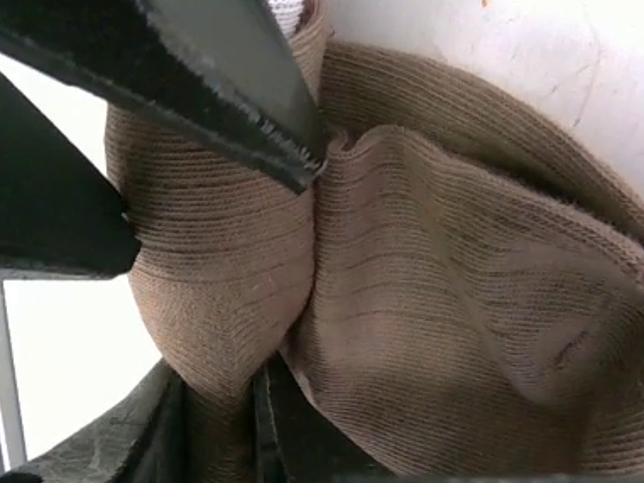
> How far off is the sock at [455, 301] from whoever took this picture in centimetres?
11.8
> camera distance: the spot at pixel [398, 468] less than the spot at pixel [122, 389]? (Y/N)
Y
> How far is the spot at pixel [303, 379] beyond the spot at pixel [251, 298] as seen from the camera in centimetres?
2.6
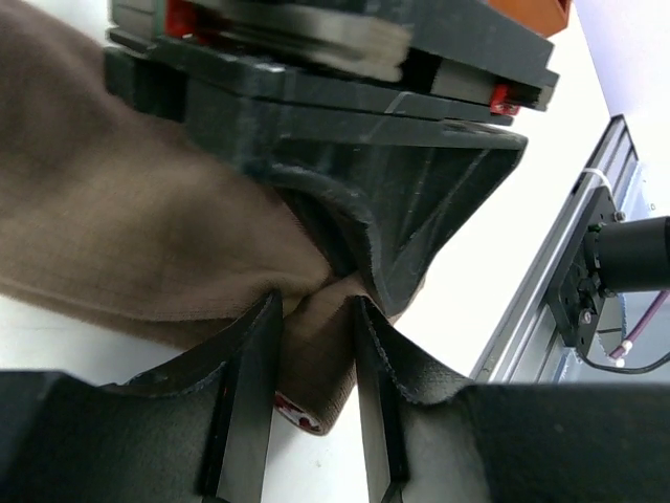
> How far off is the long tan-brown cloth sock at [126, 241] from whoever took this picture in centimetres?
12.9
> camera distance: the spot at pixel [477, 271] less than the spot at pixel [283, 451]? (Y/N)
N
> How far is the spot at pixel [277, 481] beyond the spot at pixel [313, 133] as seen from the camera in centimetres?
9.2
